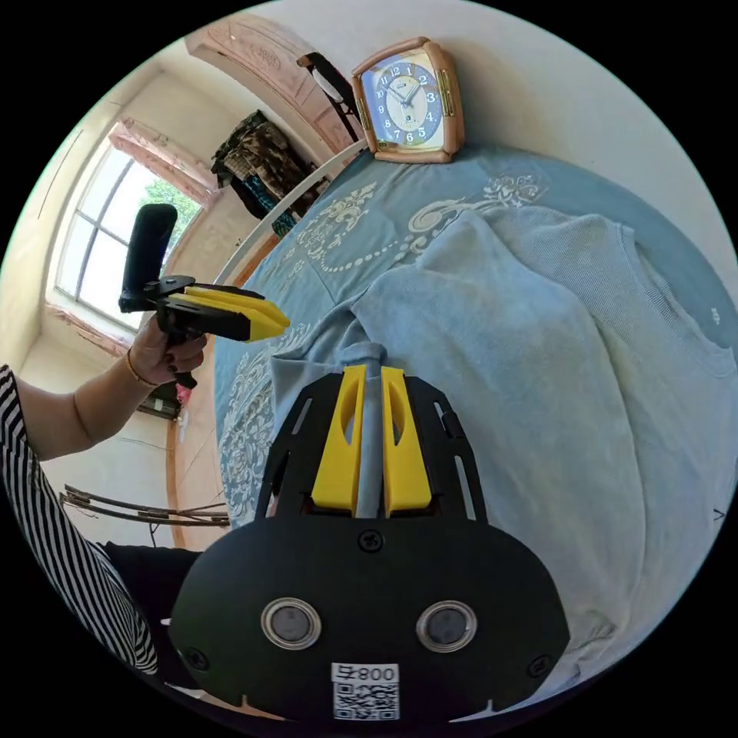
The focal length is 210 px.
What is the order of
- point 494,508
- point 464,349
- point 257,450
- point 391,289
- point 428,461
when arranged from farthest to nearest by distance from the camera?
point 257,450
point 391,289
point 464,349
point 494,508
point 428,461

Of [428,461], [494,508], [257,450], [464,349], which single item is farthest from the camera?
[257,450]

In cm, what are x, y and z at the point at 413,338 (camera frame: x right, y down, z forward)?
(4.2, -3.8, 22.6)

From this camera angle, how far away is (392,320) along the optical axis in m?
0.250

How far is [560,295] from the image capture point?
152mm

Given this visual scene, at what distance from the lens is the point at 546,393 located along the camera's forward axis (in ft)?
0.467

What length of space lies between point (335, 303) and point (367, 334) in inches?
5.32

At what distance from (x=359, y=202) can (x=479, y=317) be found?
52.6 cm

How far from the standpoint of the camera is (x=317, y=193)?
1.527 metres

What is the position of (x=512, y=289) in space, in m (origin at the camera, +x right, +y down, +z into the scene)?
(0.139, -0.085, 0.180)

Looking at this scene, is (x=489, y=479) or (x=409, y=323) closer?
(x=489, y=479)

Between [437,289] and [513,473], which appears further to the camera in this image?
[437,289]

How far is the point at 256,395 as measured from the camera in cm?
40.5

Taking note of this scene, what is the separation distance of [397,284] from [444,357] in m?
0.124

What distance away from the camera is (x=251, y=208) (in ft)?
5.628

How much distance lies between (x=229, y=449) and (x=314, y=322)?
0.345 m

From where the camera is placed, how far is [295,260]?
52.9 centimetres

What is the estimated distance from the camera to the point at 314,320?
380 mm

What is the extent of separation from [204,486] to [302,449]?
2780 millimetres

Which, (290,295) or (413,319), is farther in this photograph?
(290,295)

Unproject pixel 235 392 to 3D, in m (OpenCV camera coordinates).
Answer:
(-0.339, 0.044, 0.463)

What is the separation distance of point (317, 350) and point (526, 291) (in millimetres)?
299

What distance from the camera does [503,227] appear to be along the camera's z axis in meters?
0.227
